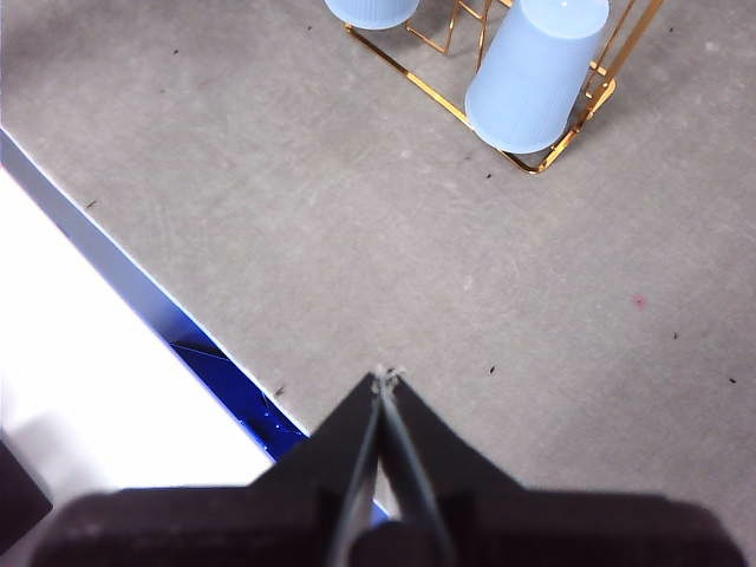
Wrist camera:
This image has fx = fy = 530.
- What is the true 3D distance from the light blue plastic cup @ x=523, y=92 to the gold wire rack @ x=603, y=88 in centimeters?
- Roughly 9.6 cm
